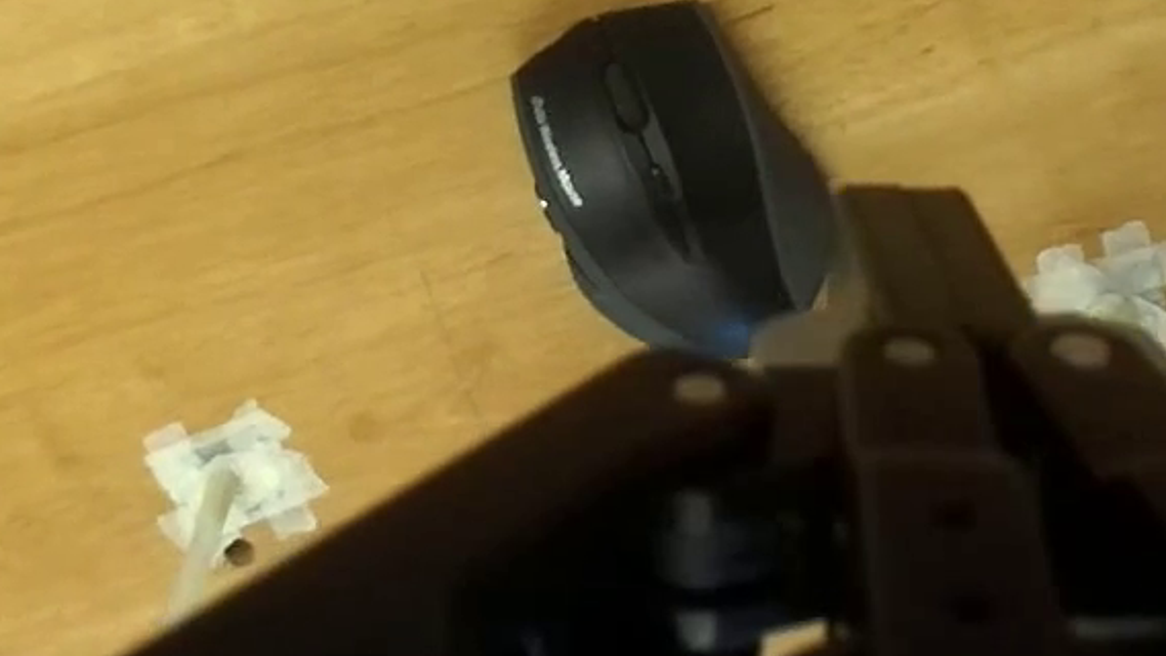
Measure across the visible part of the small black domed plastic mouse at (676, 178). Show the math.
True size ≈ 6.4 cm
Edge pixels: (567, 255), (772, 113)
Apparent size = √((772 − 567)² + (255 − 113)²) = 249 px
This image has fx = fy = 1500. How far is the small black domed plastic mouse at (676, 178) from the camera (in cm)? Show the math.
Distance = focal length × true size ÷ apparent size = 1500 × 6.4 ÷ 249 = 38.6 cm
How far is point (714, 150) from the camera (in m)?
0.375
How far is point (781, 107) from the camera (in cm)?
40.5
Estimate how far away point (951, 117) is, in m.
0.406
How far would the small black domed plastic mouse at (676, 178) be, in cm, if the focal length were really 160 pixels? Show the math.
Distance = focal length × true size ÷ apparent size = 160 × 6.4 ÷ 249 = 4.1 cm
